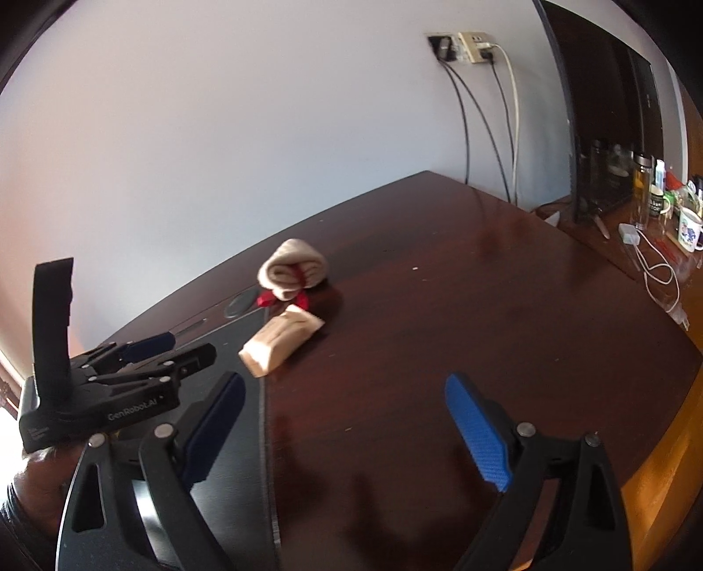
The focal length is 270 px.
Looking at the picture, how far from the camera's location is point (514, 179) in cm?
53.3

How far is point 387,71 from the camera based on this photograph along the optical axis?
0.384 metres

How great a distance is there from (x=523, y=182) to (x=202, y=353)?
2.562 feet

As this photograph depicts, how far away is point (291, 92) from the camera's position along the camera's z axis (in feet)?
1.264

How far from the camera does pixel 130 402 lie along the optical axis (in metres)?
0.103

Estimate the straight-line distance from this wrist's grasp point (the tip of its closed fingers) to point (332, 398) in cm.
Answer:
7.1

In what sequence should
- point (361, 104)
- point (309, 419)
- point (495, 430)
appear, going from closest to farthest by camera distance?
point (495, 430), point (309, 419), point (361, 104)

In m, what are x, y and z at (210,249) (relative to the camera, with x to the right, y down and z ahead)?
(-0.294, -0.110, 0.526)

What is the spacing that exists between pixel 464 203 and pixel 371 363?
0.283 meters

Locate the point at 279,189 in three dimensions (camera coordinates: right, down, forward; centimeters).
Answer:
(-13.2, -22.0, 49.1)

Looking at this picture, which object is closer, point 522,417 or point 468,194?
point 522,417

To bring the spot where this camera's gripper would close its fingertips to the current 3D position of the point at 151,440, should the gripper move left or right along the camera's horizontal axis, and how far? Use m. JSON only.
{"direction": "left", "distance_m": 0.060}

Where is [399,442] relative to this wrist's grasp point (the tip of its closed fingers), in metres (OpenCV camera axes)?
(0.032, 0.050, 0.016)

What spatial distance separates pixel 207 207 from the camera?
0.476 m

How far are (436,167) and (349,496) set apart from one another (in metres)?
0.595

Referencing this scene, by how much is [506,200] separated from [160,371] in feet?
2.508

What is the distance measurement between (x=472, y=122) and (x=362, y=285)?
1.641 ft

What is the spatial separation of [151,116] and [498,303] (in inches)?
25.46

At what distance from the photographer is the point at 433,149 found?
1.614 feet

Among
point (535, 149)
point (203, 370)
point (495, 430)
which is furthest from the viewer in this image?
point (535, 149)

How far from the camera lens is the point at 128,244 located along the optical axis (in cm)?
46.5

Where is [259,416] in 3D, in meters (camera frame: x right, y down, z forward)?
(-0.071, 0.096, 0.198)

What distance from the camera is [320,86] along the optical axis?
0.388m

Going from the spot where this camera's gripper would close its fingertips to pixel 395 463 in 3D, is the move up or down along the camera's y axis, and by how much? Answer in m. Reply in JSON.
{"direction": "down", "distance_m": 0.059}

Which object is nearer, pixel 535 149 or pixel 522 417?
pixel 522 417

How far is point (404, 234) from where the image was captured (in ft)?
1.106
